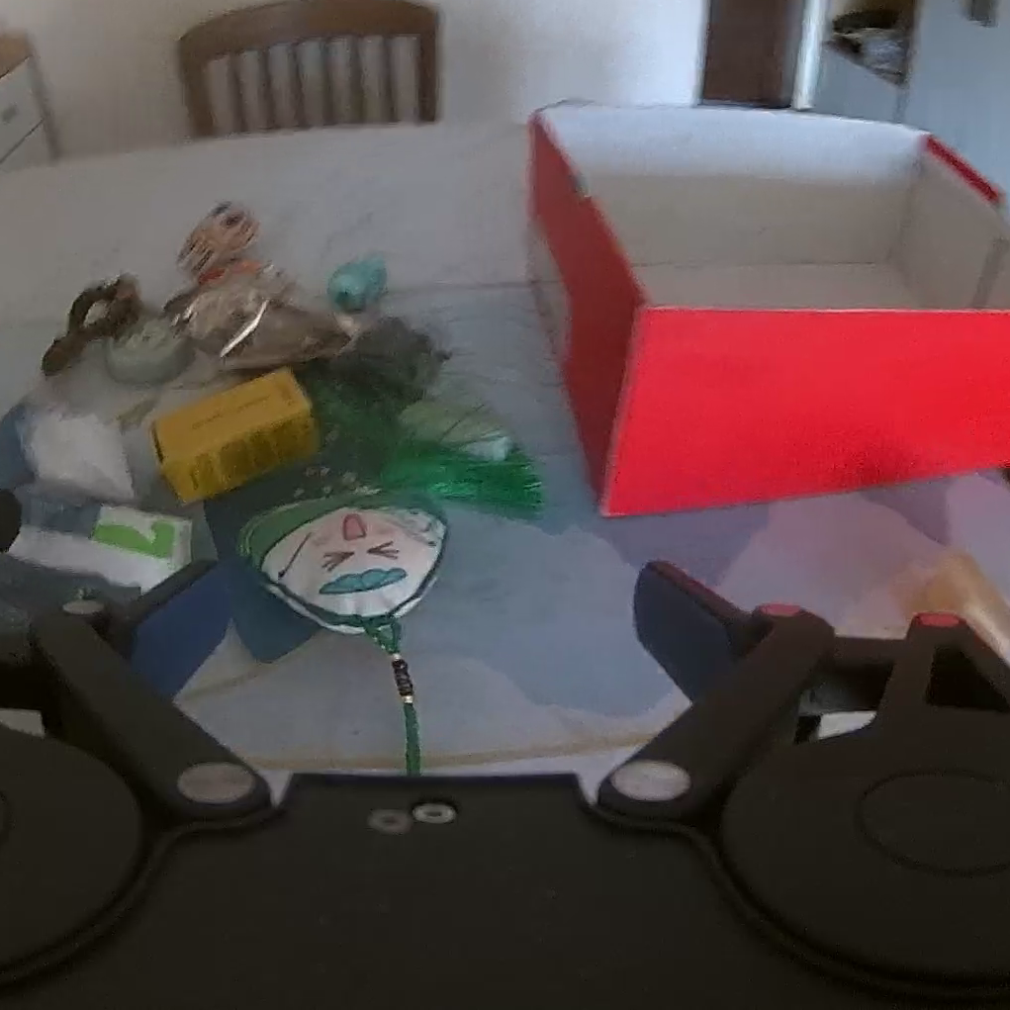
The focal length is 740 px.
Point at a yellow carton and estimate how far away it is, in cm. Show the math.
Pixel: (213, 444)
Endpoints: (160, 466), (310, 408)
Size in pixels = √((310 − 160)² + (466 − 408)²) = 161 px
Actual size ≈ 7.4 cm
Distance from the camera = focal length × actual size ÷ size in pixels = 740 × 7.4 ÷ 161 = 34.0 cm
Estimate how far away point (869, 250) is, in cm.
45.0
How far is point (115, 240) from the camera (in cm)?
52.4
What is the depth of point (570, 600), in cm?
28.5
